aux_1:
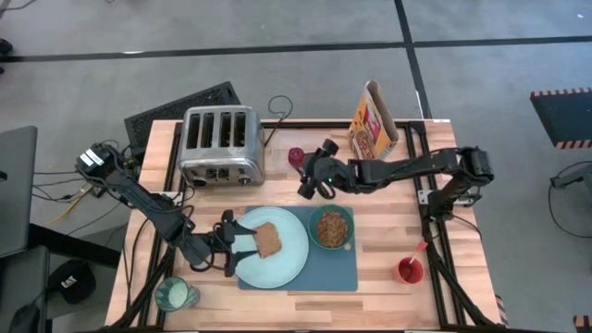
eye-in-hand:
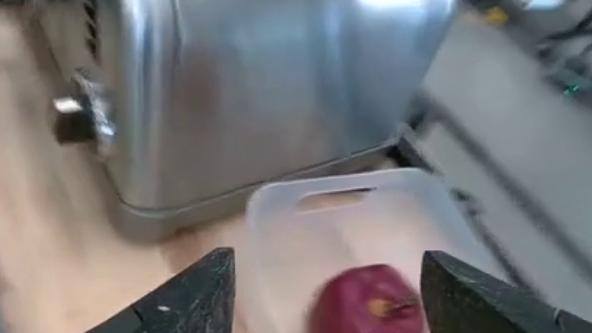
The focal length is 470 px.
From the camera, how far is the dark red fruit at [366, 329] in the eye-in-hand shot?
~22.9 cm
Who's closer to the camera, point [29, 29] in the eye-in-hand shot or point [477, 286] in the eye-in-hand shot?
point [477, 286] in the eye-in-hand shot
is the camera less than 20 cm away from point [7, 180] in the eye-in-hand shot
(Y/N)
N
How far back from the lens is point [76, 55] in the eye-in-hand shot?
~28.8 cm
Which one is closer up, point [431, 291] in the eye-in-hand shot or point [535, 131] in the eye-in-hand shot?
point [431, 291] in the eye-in-hand shot
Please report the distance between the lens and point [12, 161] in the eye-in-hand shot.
~33.6 cm
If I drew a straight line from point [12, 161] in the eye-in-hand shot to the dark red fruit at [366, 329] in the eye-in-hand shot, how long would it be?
~27.5 cm
